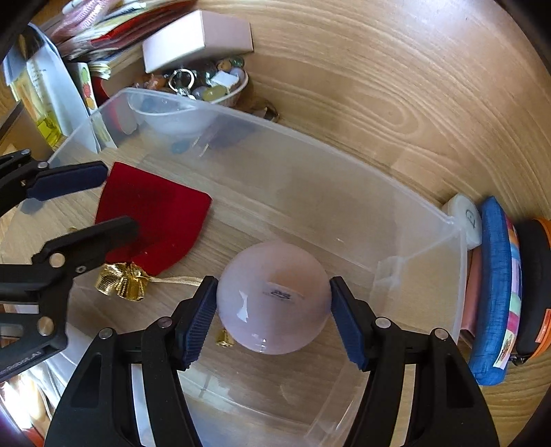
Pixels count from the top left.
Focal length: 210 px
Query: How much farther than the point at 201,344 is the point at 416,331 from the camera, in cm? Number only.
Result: 5.5
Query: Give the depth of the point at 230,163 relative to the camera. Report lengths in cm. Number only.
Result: 14.0
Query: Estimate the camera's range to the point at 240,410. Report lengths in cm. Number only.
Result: 9.7
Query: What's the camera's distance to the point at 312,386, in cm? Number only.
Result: 10.8
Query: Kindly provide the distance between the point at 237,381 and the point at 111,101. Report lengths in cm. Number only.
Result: 21.1
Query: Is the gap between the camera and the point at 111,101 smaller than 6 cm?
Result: No
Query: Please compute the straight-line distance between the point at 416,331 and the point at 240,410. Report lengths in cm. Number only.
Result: 14.9
